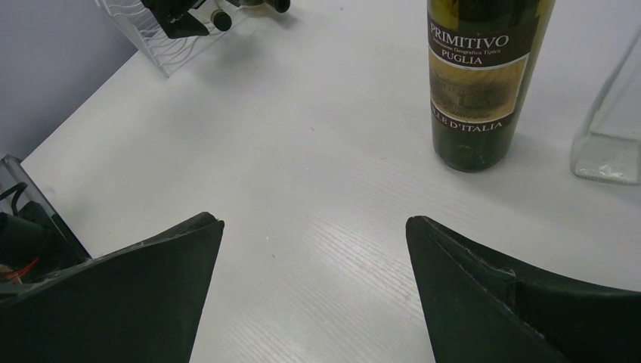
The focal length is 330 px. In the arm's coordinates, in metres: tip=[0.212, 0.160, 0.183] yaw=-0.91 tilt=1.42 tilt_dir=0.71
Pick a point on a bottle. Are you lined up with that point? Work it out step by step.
Bottle: pixel (486, 32)
Spot straight below the gripper: (379, 297)
Gap right in the picture ≈ 0.102 m
Gap up in the picture ≈ 0.112 m
Picture right, in the arm's axes = (cos(yaw), sin(yaw)) = (cos(-0.91), sin(-0.91)) = (0.614, -0.790)
Picture up, in the arm's axes = (-sin(yaw), cos(yaw)) = (0.790, 0.614)
Move = gap right × picture right + gap up × picture up = 0.102 × (0.614, -0.790) + 0.112 × (0.790, 0.614) = (0.151, -0.012) m
New position = tip + move = (0.212, 0.160) + (0.151, -0.012) = (0.363, 0.148) m
Distance to move = √(0.151² + (-0.012)²) = 0.151 m
Lined up (within 0.02 m)? 0.151 ≥ 0.02, so no
